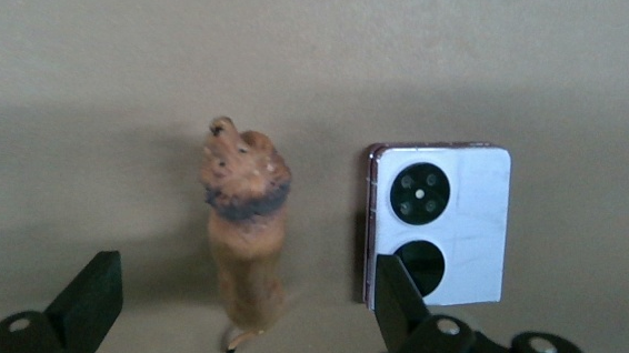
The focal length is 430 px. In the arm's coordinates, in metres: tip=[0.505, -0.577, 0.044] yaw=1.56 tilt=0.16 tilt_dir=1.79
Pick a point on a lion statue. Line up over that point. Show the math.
Lion statue: at (245, 235)
Going straight down, the gripper lands at: (249, 278)
Gap right in the image ≈ -0.001 m
Gap up in the image ≈ 0.020 m
Image right, in the arm's axes = (cos(yaw), sin(yaw)) = (cos(1.56), sin(1.56)) = (0.011, 1.000)
Image up, in the arm's axes = (-sin(yaw), cos(yaw)) = (-1.000, 0.011)
Move = gap right × image right + gap up × image up = -0.001 × (0.011, 1.000) + 0.020 × (-1.000, 0.011) = (-0.020, -0.001) m
New position = tip + move = (0.505, -0.577) + (-0.020, -0.001) = (0.485, -0.578) m
Distance to move = √((-0.020)² + (-0.001)²) = 0.02002 m
Already lined up (within 0.02 m)? 0.02002 ≥ 0.02, so no
